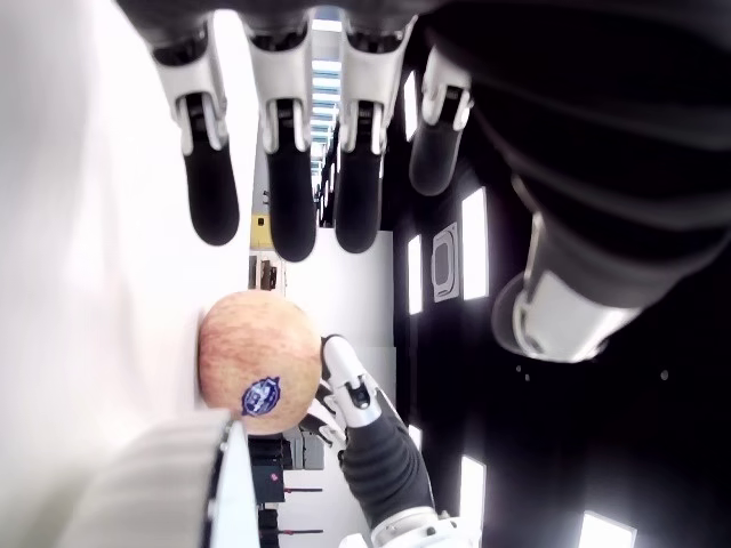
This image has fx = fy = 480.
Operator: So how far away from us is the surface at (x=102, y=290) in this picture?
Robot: 10.7 centimetres.
